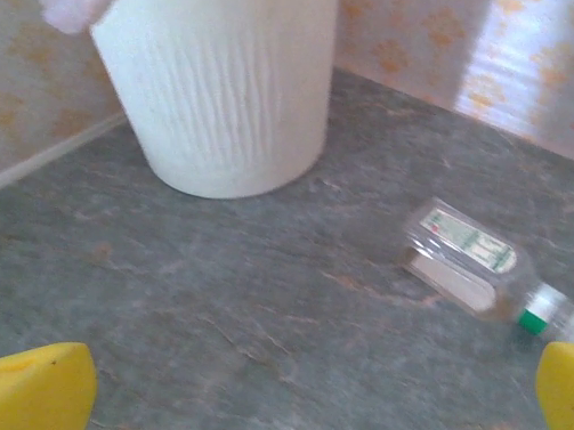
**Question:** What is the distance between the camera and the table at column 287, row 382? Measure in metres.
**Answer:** about 0.348 metres

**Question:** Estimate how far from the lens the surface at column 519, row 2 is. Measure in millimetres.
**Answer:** about 459 millimetres

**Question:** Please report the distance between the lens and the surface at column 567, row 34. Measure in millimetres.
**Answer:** about 443 millimetres

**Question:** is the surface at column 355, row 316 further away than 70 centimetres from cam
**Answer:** no

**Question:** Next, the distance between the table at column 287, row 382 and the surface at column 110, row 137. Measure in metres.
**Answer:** about 0.395 metres

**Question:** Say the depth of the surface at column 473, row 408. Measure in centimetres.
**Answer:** about 32.5 centimetres

